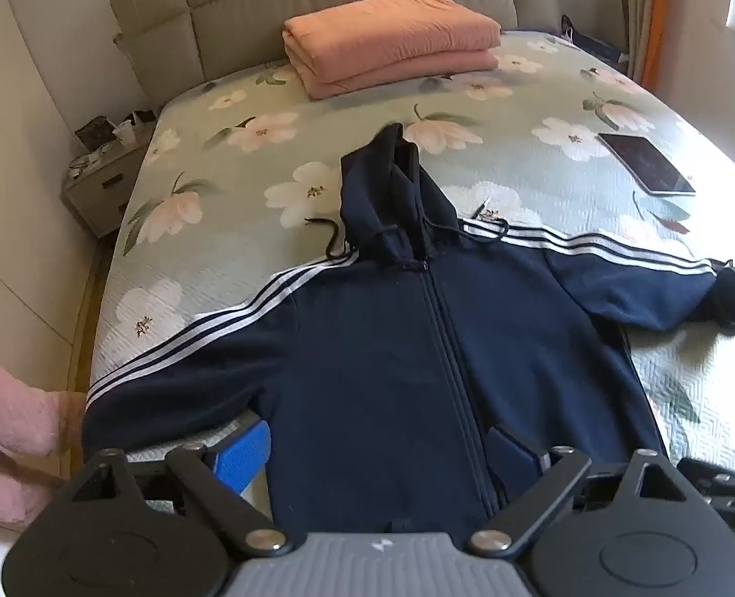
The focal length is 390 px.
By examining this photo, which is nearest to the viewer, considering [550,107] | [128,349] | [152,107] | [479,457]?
[479,457]

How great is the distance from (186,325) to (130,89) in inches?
58.62

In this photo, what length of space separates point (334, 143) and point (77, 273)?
4.521 feet

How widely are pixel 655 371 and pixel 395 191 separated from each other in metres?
0.51

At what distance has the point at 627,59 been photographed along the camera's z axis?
4.742ft

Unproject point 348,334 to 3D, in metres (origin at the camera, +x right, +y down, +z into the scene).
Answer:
(-0.027, 0.049, 0.532)

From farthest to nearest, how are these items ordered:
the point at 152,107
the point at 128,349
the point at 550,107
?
the point at 152,107, the point at 550,107, the point at 128,349

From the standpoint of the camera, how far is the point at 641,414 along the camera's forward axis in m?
0.39

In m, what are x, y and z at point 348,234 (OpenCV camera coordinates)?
(-0.031, -0.102, 0.613)

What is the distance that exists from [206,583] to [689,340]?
2.216 ft

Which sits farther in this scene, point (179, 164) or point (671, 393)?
point (179, 164)

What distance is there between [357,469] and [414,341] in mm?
186

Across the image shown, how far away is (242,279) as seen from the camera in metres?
0.63

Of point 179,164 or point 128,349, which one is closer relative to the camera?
point 128,349

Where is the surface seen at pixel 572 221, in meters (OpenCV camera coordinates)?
(0.370, -0.148, 0.629)

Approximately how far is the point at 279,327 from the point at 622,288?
532 mm

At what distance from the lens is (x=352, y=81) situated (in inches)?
40.53

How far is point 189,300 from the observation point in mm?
624

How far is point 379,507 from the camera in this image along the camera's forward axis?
39.1 centimetres

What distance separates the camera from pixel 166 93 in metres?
1.29

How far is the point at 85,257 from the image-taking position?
1.49m

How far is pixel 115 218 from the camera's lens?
60.58 inches

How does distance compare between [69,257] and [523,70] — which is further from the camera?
[69,257]
